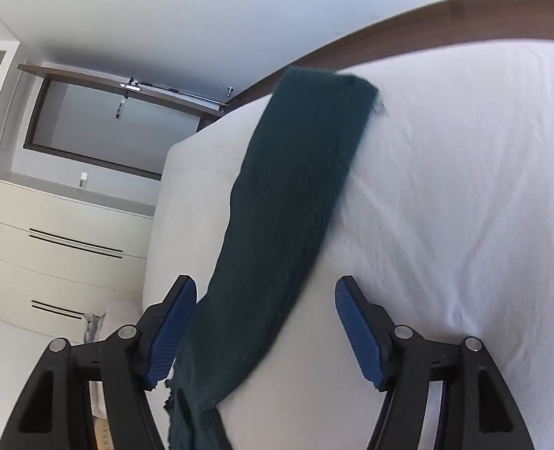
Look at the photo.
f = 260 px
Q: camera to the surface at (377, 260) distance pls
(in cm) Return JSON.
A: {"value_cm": 12.3}
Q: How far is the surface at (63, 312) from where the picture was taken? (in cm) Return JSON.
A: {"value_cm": 170.4}
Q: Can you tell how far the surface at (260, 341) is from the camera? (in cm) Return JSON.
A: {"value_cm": 18.4}
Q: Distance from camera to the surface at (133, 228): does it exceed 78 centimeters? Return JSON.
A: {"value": true}
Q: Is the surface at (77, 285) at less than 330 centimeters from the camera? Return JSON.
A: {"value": true}
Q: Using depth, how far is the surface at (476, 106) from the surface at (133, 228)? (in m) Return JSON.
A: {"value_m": 2.254}
